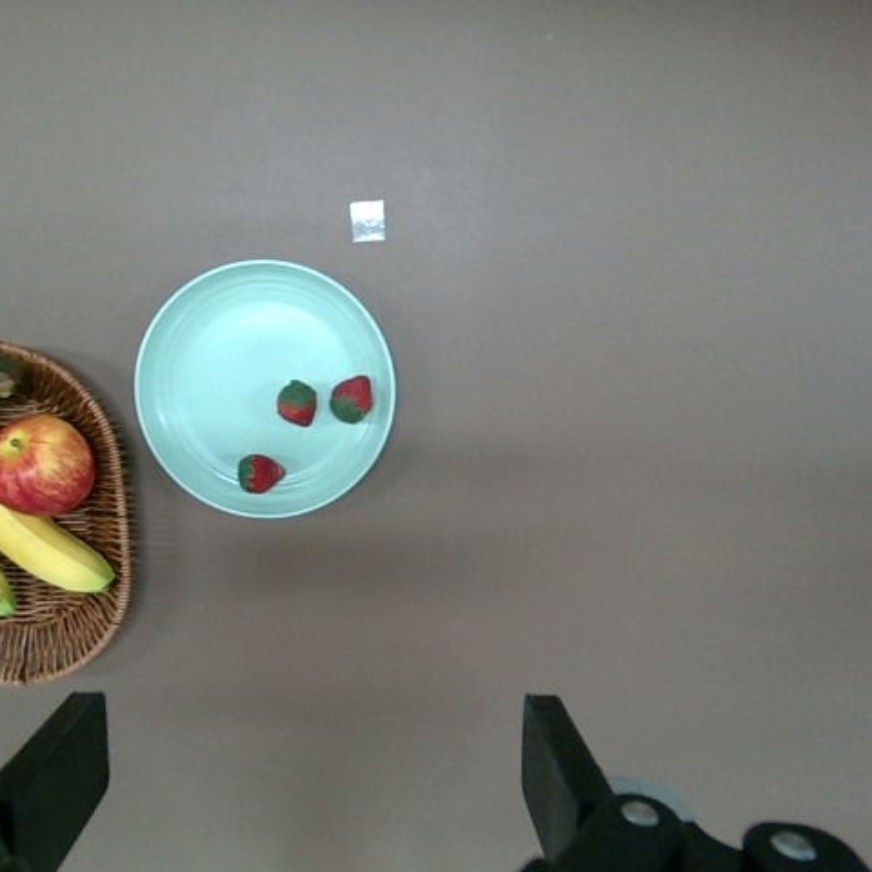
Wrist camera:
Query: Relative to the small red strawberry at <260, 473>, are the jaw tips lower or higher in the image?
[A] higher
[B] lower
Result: [B] lower
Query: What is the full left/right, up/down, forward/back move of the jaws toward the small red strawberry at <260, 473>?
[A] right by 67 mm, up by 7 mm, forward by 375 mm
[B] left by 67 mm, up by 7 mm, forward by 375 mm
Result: [B] left by 67 mm, up by 7 mm, forward by 375 mm
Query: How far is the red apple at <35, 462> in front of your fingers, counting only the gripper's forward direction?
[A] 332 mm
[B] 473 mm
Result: [A] 332 mm
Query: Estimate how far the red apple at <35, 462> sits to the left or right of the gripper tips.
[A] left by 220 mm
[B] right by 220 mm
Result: [A] left by 220 mm
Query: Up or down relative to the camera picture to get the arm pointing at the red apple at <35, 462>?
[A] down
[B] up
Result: [B] up
